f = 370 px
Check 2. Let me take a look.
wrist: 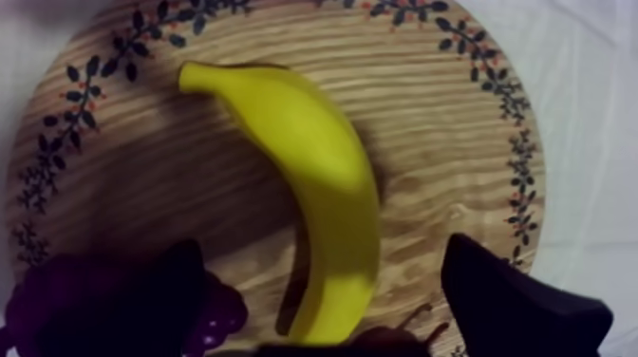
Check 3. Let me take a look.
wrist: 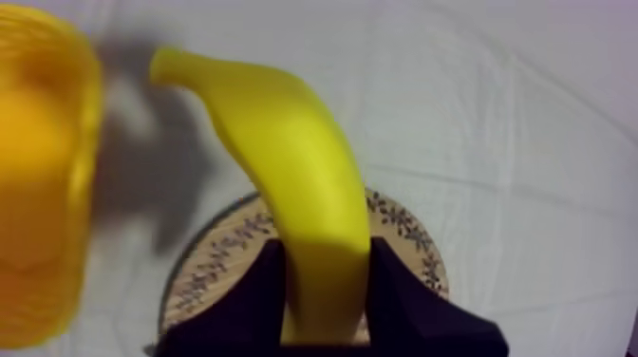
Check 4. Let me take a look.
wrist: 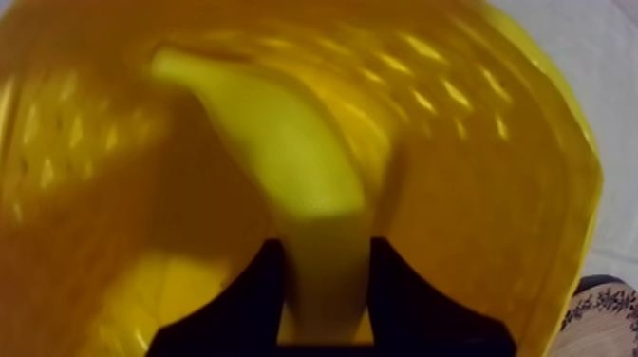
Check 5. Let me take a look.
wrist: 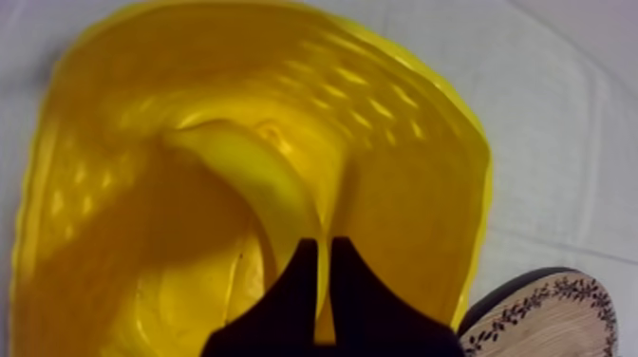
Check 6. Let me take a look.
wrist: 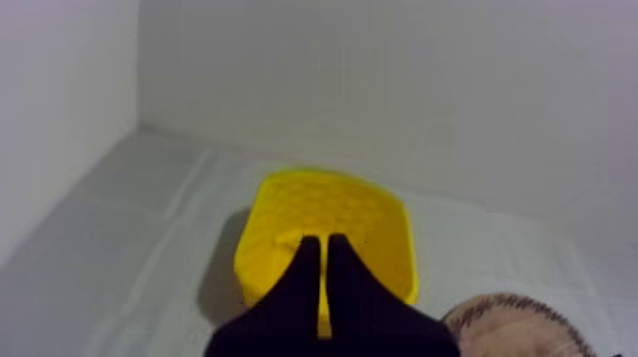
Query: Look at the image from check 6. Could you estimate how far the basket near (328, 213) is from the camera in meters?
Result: 0.532
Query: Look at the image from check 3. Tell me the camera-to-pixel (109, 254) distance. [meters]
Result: 0.289
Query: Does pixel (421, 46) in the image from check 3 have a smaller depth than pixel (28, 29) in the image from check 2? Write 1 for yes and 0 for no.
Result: 0
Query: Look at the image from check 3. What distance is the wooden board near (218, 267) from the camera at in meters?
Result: 0.317
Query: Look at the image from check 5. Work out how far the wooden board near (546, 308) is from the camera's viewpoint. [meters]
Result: 0.279
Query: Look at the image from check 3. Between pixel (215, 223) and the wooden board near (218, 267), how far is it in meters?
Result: 0.040
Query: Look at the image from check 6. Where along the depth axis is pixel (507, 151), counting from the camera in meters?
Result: 0.636
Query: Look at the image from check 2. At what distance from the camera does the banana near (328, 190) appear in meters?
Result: 0.143
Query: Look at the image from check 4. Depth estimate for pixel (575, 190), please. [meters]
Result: 0.097
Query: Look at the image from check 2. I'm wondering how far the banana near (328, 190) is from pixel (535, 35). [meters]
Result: 0.174
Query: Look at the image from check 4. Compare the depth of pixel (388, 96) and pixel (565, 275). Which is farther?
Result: pixel (388, 96)
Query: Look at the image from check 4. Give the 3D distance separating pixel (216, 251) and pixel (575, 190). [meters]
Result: 0.168
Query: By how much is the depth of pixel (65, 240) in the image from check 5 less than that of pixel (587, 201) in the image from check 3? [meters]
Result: 0.415
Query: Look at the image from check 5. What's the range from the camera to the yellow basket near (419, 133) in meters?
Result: 0.179
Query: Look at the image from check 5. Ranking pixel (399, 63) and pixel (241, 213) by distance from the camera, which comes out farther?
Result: pixel (241, 213)
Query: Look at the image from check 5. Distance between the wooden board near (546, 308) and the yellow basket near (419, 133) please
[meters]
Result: 0.238
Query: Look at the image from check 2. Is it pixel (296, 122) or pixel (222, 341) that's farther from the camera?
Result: pixel (222, 341)
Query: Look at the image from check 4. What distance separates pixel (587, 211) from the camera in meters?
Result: 0.093
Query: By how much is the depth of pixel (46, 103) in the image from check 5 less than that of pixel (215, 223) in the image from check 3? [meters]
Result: 0.202
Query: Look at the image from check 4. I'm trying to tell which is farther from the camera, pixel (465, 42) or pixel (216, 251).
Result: pixel (216, 251)
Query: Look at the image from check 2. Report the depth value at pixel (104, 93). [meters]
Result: 0.134
